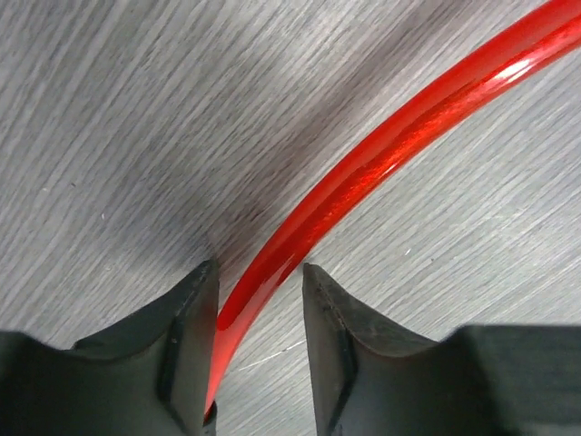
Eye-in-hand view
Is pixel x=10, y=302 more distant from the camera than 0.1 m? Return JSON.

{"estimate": true}

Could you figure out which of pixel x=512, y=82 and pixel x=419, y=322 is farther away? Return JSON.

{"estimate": "pixel x=419, y=322"}

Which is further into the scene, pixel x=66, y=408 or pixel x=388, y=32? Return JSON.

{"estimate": "pixel x=388, y=32"}

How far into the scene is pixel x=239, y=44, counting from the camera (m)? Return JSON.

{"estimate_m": 0.108}

